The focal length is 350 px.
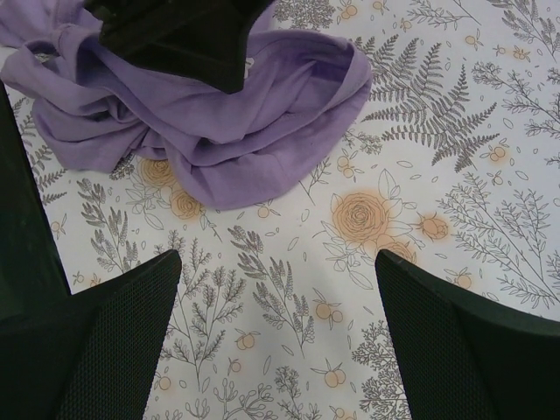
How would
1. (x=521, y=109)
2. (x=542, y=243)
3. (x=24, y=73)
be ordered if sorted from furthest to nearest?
(x=521, y=109)
(x=542, y=243)
(x=24, y=73)

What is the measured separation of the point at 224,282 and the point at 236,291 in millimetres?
12

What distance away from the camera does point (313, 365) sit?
9.78 inches

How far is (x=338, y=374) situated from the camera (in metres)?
0.246

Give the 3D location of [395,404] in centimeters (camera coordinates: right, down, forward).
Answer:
(8.0, 13.4, 23.8)

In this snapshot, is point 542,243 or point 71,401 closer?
point 71,401

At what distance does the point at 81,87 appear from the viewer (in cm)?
22.2

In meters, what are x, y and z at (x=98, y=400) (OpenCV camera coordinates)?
(-0.045, 0.046, 0.084)

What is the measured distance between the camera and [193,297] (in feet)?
0.875

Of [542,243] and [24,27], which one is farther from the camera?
[24,27]

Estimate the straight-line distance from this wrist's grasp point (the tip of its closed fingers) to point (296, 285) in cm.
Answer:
12.0

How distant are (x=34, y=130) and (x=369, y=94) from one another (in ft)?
1.000

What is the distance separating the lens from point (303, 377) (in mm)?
247

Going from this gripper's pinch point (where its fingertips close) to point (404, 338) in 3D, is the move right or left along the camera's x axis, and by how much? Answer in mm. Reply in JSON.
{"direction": "right", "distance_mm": 44}

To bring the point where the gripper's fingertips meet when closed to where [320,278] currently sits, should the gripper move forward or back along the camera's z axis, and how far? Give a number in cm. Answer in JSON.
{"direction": "forward", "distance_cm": 11.3}

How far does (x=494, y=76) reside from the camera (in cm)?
28.9

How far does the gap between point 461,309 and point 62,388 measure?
0.091m

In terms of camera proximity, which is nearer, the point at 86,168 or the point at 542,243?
the point at 542,243

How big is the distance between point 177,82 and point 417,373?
0.719 ft

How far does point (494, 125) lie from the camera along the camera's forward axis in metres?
0.279

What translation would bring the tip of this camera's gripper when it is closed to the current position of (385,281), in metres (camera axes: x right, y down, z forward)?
(0.043, 0.008, -0.013)

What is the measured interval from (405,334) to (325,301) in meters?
0.146

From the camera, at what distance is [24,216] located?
0.967 feet

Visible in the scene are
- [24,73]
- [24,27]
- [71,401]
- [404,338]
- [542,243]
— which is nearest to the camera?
[71,401]

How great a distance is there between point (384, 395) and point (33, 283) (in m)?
0.288

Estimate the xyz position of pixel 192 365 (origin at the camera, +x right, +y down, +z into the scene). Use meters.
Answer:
(-0.065, 0.113, 0.255)

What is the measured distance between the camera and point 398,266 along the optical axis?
122mm
